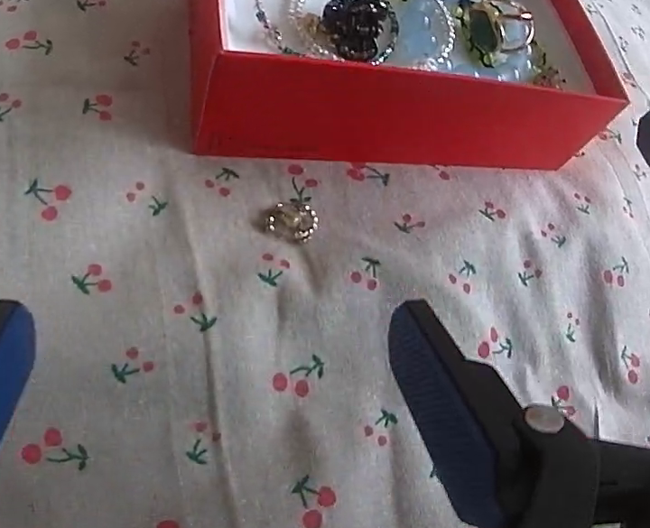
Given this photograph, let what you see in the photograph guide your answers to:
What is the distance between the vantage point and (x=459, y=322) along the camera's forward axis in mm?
200

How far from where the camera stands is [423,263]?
204mm

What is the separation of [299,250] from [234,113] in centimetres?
5.1

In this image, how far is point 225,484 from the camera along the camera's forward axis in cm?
15.2

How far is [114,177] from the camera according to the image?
0.174 m

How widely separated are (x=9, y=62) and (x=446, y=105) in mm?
162

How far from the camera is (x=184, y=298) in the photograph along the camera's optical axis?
16.8 centimetres

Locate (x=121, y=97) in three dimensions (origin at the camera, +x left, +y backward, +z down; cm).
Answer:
(7.4, -18.7, -6.1)

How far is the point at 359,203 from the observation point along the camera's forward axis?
0.208 metres

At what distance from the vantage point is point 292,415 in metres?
0.168

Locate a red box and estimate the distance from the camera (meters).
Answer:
[377,113], 0.186 meters

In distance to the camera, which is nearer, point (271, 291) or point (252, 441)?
point (252, 441)

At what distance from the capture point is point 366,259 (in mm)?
197

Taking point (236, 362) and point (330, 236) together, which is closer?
point (236, 362)

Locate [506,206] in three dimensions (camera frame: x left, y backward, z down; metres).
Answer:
(-0.078, -0.230, -0.022)

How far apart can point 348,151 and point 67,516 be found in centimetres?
15.8

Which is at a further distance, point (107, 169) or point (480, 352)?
point (480, 352)

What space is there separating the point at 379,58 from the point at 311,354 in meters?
0.107

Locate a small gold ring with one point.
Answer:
(292, 221)
